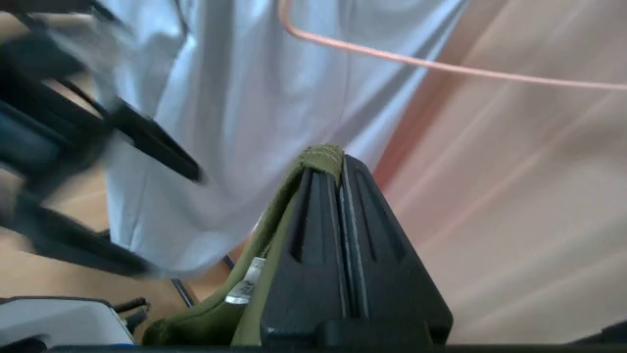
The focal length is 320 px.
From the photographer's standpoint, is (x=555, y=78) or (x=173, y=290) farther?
(x=173, y=290)

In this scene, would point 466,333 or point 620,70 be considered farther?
point 466,333

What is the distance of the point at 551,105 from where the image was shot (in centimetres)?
43.2

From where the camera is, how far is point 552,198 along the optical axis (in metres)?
0.475

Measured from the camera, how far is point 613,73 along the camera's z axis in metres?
0.381

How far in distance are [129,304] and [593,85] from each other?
3.276 feet

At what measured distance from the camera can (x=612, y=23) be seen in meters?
0.365

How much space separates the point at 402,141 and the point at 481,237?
0.745 feet

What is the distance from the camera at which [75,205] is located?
0.919 meters

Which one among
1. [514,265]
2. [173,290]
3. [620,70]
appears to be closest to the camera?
[620,70]

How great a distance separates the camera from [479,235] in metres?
0.575

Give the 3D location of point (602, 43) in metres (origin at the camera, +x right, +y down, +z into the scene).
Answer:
(0.353, -0.163, 0.376)

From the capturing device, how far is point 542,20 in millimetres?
401

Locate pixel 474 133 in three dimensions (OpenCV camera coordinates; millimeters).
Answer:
(265, -72, 510)

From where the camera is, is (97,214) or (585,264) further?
(97,214)

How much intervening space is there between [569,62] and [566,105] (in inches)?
2.20

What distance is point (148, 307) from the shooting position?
2.607 ft

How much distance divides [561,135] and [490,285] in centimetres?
30.5

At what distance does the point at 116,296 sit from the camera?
78.7 centimetres

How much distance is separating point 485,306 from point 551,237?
198 millimetres

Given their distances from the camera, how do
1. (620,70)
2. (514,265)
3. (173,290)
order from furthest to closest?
(173,290)
(514,265)
(620,70)

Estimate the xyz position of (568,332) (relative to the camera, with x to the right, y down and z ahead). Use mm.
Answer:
(444, 267, 537)

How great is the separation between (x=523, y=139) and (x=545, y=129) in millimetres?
30
